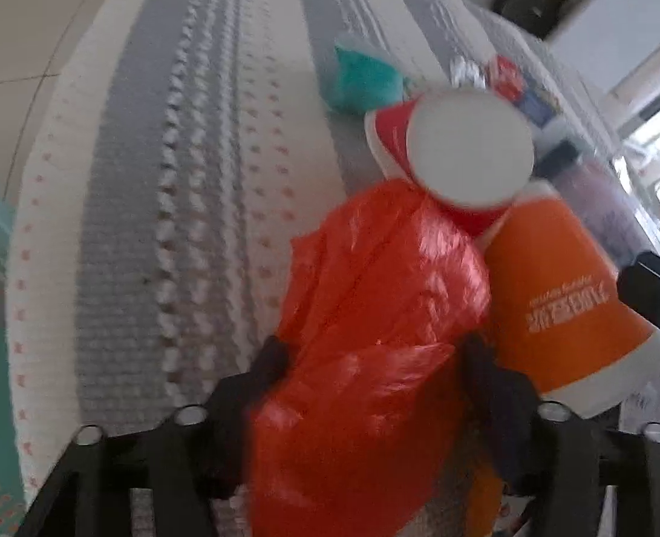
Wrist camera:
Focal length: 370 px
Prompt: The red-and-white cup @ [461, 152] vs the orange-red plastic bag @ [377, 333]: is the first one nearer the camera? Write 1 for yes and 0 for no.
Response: 0

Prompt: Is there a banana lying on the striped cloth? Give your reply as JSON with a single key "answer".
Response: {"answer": "no"}

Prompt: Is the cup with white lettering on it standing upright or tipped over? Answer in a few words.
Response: tipped over

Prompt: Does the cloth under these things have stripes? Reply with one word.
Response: Yes

